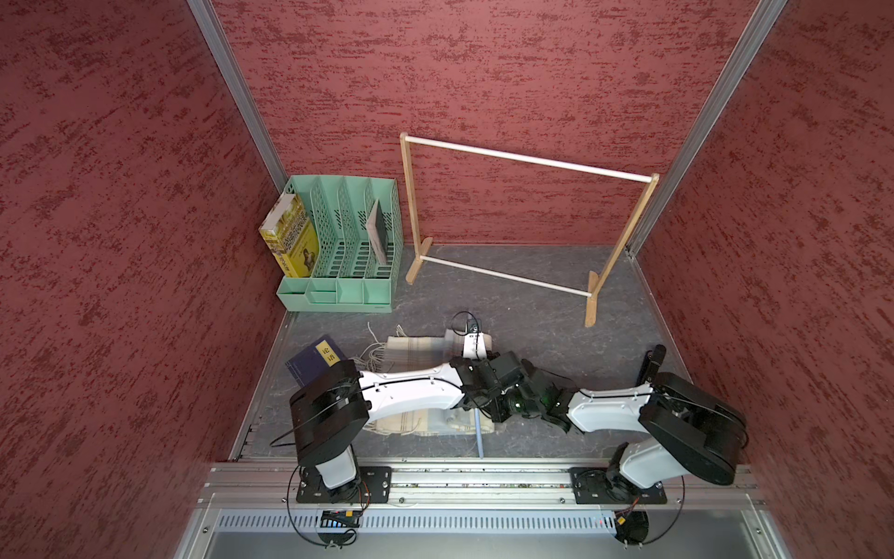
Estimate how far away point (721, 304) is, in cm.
86.3
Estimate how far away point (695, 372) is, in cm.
95.9
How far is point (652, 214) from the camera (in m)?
1.138
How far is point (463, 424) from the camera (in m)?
0.796
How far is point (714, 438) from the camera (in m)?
0.450
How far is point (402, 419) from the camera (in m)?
0.833
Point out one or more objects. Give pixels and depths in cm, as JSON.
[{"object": "wooden clothes rack", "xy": [422, 245], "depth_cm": 122.5}, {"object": "green plastic file organizer", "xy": [342, 280], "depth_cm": 104.6}, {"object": "dark thin book in organizer", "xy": [375, 227], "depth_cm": 103.1}, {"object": "yellow book", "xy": [288, 231], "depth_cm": 95.7}, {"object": "aluminium rail frame", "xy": [463, 510], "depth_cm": 73.3}]
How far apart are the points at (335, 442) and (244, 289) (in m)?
0.625
